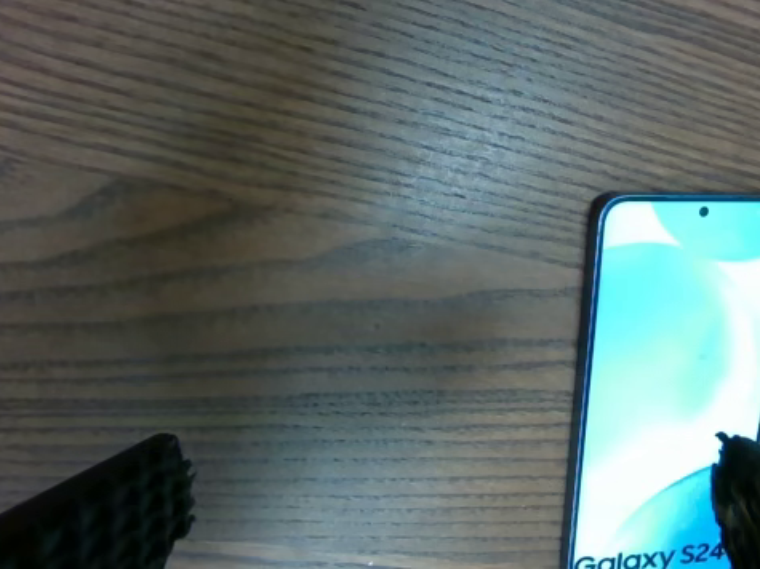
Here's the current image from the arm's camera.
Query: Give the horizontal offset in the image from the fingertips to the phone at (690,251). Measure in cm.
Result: 8.6 centimeters right.
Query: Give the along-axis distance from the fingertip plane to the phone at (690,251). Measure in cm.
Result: Around 9.1 centimeters.
